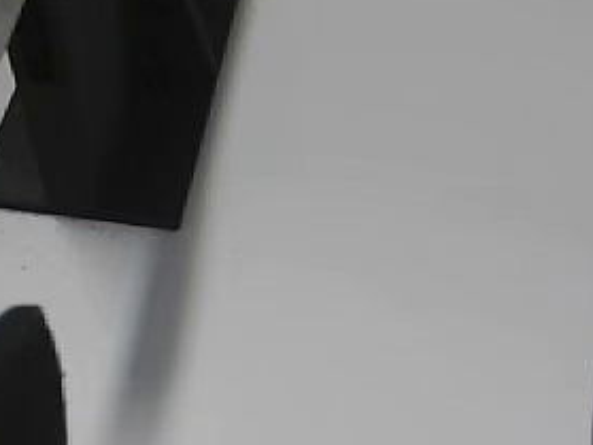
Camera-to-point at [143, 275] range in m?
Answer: 0.38 meters or so.
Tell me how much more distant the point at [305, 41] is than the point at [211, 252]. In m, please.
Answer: 0.06 meters farther.
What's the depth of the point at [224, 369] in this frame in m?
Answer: Somewhere near 0.36 meters.
